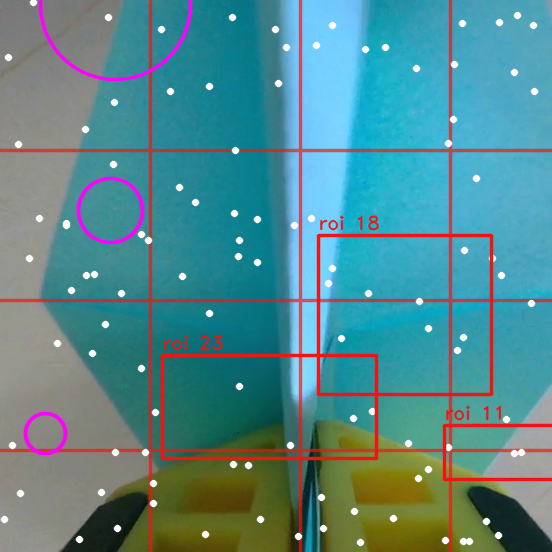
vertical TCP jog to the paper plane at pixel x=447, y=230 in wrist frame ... Up 4.0 cm
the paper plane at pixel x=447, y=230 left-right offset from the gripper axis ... Right 2.9 cm
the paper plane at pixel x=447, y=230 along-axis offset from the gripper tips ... 1.8 cm
